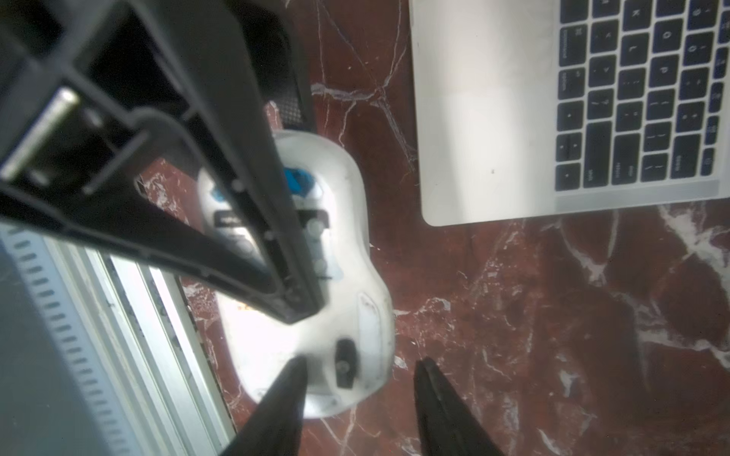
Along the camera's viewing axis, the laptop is 171 mm out.
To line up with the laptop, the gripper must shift right.
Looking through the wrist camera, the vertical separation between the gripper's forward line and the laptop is 76 mm up.
